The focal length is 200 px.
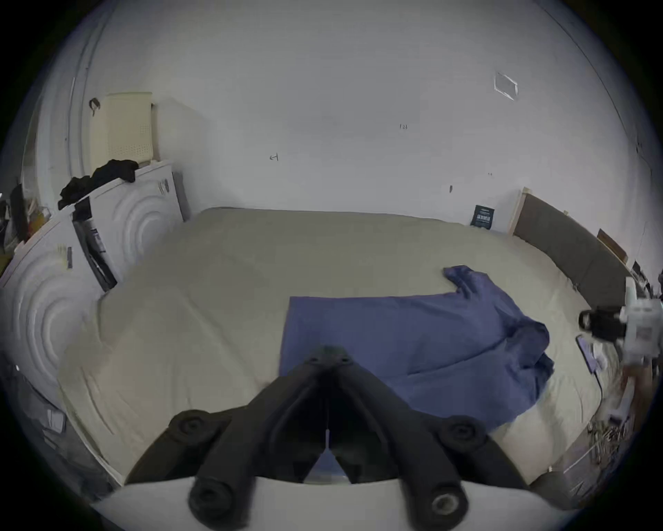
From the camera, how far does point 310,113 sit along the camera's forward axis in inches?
29.53

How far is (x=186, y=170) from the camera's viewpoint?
2.892ft

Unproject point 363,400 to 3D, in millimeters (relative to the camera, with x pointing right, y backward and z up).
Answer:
(12, -63, -52)

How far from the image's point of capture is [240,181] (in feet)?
3.098

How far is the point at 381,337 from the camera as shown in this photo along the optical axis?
362 mm

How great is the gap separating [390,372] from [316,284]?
0.269 metres

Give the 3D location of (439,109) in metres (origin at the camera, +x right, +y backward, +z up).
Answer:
(0.549, -0.685, 0.800)

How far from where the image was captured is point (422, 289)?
0.483 metres

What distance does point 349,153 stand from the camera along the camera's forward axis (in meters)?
0.863

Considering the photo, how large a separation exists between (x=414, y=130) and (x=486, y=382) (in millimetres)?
1046

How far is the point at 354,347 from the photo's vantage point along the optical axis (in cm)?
34.2

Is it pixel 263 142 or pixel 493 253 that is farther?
pixel 263 142

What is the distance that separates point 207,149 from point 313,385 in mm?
1239

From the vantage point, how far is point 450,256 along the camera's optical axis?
635 mm

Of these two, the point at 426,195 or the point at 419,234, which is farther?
the point at 426,195

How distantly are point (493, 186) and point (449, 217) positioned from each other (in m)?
0.391

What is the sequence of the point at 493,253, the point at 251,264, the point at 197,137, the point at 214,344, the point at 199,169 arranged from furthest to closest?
1. the point at 199,169
2. the point at 197,137
3. the point at 493,253
4. the point at 251,264
5. the point at 214,344

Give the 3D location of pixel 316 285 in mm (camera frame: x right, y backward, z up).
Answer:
(-37, -478, -47)

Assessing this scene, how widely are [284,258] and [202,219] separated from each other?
0.588m

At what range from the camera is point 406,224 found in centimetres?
85.2

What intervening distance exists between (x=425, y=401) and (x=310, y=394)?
293 mm

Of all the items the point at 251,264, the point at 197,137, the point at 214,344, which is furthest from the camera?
the point at 197,137

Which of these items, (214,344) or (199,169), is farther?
(199,169)
